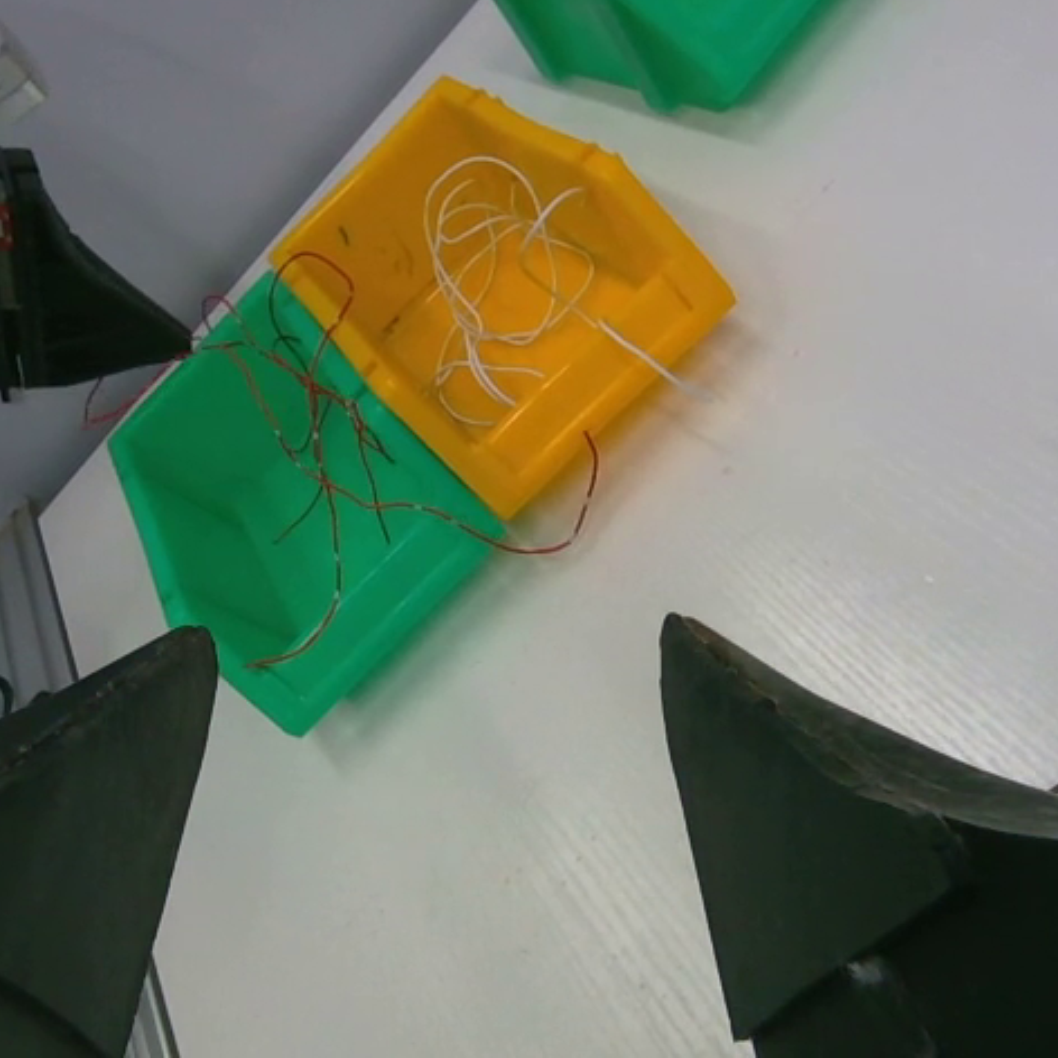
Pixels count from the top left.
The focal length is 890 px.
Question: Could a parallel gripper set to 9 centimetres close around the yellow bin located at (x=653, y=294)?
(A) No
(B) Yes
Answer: (A) No

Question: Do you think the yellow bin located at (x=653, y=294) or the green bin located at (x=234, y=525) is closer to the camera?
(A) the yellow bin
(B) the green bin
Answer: (A) the yellow bin

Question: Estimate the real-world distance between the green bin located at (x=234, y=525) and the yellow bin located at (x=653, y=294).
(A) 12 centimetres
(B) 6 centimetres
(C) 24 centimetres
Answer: (C) 24 centimetres

